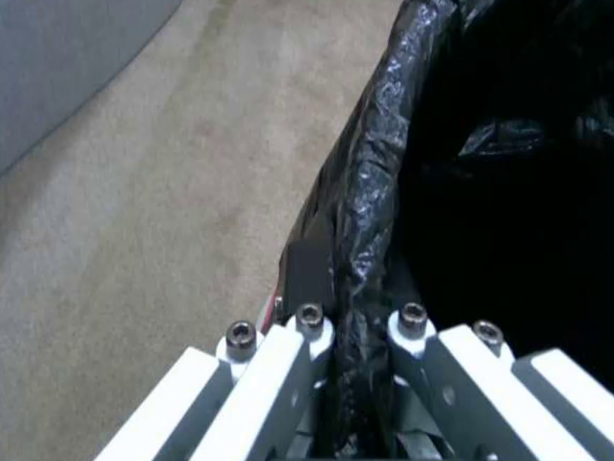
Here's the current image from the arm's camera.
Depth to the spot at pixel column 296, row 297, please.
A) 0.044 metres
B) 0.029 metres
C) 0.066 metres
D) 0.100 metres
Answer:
D
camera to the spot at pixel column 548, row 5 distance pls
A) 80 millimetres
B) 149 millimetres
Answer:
B
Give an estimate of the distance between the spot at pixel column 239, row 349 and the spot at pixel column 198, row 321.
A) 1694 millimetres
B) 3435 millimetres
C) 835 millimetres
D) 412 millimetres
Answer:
D
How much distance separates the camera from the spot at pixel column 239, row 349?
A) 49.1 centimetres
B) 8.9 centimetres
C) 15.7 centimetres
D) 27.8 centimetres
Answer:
B
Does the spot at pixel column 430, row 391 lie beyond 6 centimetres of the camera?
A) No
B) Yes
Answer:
B
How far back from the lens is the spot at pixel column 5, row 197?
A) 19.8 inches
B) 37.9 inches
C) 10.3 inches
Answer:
A
